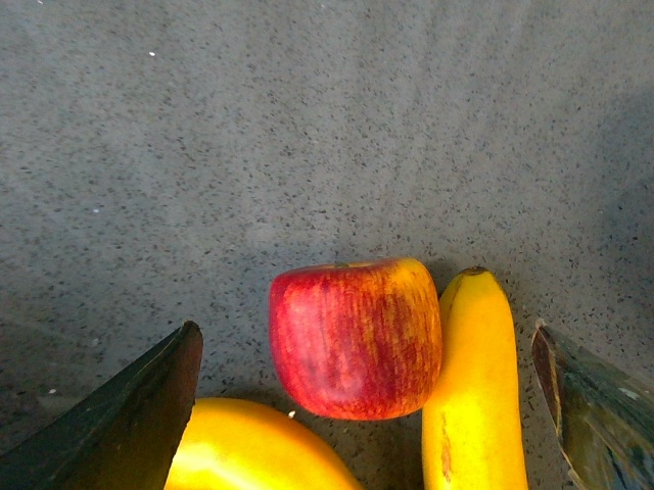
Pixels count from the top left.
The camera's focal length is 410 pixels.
Q1. How much more must the gripper move forward for its fingers to be level with the apple? Answer in a sentence.
A1. Counting only the direction the gripper points, the apple is ahead of the jaw tips by 2.7 centimetres.

